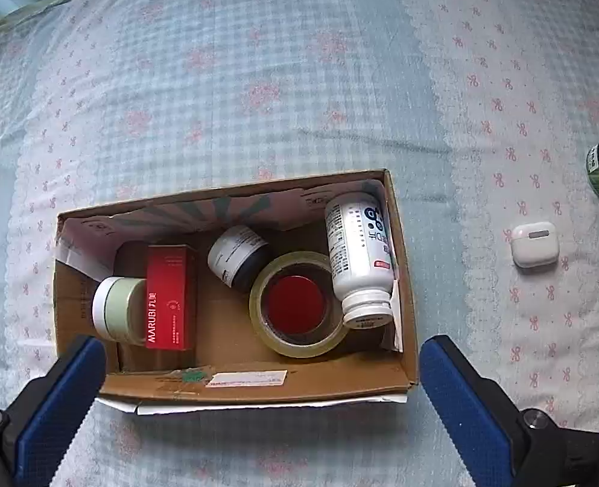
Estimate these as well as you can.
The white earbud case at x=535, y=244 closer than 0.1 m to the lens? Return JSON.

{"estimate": false}

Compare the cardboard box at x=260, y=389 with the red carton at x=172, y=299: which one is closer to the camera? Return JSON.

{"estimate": "cardboard box"}

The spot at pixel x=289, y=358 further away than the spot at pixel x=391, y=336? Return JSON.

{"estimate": true}

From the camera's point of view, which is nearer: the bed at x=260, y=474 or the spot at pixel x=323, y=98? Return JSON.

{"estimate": "bed at x=260, y=474"}

